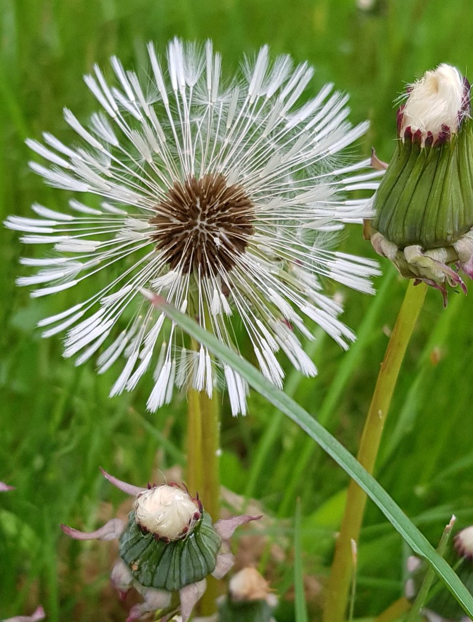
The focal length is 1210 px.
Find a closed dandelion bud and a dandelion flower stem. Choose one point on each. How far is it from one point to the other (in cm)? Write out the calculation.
Closed dandelion bud: pixel (169, 540), depth ≈ 14.4 cm
Dandelion flower stem: pixel (205, 466), depth ≈ 16.6 cm
Offset in the image plane ≈ 0.7 cm
Depth offset = 16.6 - 14.4 = 2.2 cm
Straight-line distance = √(offset in the image plane² + depth offset²) = √(0.7² + 2.2²) = 2.3 cm
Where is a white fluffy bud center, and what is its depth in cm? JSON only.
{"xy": [434, 102], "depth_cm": 14.0}
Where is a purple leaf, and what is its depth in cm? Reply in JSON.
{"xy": [98, 534], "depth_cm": 14.8}
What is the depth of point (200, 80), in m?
0.180
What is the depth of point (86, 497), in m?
0.206
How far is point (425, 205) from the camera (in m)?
0.142
